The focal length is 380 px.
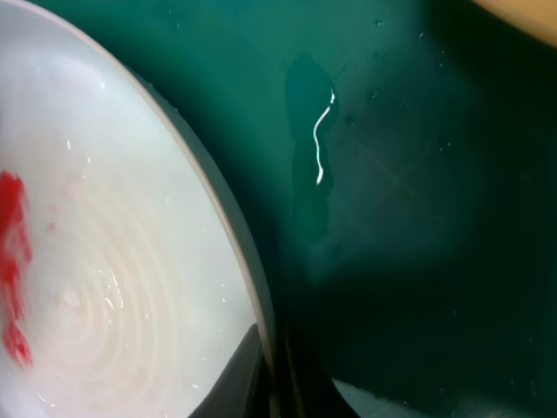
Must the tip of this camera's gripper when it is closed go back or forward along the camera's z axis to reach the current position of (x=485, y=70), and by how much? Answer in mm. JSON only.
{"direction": "back", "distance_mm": 21}

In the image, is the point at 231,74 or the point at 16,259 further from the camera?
the point at 16,259

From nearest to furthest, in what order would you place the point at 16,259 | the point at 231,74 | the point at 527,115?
the point at 527,115
the point at 231,74
the point at 16,259

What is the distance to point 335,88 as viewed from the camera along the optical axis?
0.282 feet

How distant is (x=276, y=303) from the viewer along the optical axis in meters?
0.102

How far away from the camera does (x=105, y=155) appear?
0.114 metres

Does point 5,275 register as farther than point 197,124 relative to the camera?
Yes

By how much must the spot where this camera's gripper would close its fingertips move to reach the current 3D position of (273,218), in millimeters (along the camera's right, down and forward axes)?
(0, -32, 3)

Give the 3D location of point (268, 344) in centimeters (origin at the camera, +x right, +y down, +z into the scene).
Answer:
(-0.2, 3.1, 8.7)

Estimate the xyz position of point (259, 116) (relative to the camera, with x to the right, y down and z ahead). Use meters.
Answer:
(-0.005, -0.023, 0.094)

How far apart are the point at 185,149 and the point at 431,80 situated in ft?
0.201

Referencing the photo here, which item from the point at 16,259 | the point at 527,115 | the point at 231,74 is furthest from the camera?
the point at 16,259

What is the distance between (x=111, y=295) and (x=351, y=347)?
0.259 ft

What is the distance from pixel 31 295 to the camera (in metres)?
0.142

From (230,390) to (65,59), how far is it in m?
0.107

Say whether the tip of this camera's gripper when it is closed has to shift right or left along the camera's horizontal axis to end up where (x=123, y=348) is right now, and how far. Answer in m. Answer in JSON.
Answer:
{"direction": "left", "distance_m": 0.051}

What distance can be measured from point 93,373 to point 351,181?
0.386 feet

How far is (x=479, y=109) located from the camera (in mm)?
76

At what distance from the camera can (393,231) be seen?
3.40 inches

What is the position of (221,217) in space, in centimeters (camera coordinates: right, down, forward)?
(-1.5, 0.2, 9.9)

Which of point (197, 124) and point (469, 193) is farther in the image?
point (197, 124)

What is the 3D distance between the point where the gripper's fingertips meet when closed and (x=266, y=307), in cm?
1.0

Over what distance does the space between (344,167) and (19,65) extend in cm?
11.2

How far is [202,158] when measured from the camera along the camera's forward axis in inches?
3.93

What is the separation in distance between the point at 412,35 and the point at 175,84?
61 millimetres

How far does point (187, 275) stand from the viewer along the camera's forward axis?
0.359 ft

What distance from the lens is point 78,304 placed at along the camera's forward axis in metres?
0.132
